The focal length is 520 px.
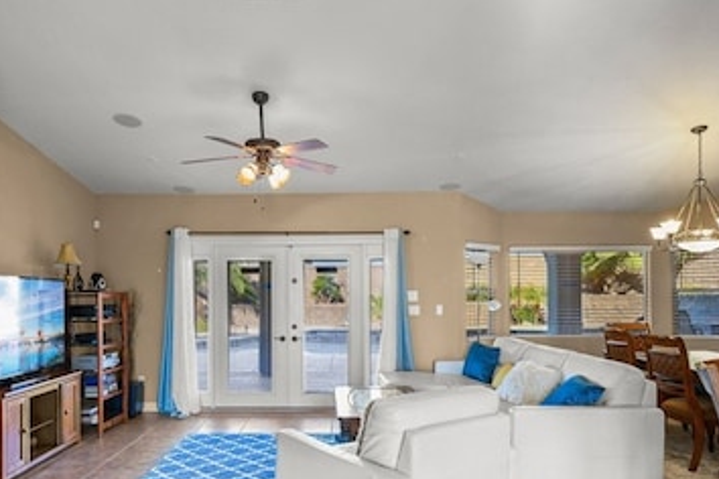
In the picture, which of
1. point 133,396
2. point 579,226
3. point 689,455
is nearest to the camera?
point 689,455

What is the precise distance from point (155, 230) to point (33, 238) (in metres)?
1.55

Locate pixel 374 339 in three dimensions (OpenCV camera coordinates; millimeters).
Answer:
(163, 1275, 6320)

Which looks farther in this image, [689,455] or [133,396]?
[133,396]

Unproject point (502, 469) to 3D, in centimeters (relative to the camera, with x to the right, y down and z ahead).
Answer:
(64, 106, 229)

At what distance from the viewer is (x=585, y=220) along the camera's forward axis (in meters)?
7.26

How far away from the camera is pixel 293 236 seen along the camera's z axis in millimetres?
6367

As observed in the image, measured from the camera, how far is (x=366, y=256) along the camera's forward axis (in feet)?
21.1

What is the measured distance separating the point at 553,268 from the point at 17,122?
250 inches

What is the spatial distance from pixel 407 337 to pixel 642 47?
3560mm

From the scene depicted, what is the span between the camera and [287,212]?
635cm

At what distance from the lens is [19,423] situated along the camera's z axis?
11.7ft

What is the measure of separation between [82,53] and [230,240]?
9.70ft

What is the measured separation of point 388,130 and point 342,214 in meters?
1.65

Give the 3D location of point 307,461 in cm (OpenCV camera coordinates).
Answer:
(-25, 106, 232)

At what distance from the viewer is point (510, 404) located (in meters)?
3.58

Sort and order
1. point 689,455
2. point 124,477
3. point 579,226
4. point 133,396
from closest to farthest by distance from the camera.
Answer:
point 124,477
point 689,455
point 133,396
point 579,226

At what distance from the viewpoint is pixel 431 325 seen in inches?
249

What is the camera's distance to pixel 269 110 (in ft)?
14.6

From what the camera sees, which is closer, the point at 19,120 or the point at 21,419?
the point at 21,419

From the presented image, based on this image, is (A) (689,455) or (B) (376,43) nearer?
(B) (376,43)

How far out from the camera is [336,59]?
3.86 meters

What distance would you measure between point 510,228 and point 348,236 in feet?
7.43
